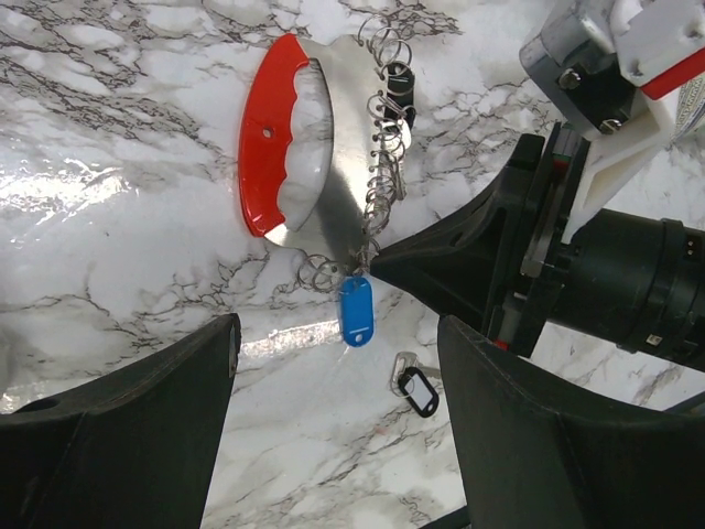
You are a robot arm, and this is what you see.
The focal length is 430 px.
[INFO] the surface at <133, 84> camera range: 0.215m
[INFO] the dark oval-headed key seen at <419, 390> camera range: 0.320m
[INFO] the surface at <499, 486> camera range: 0.088m
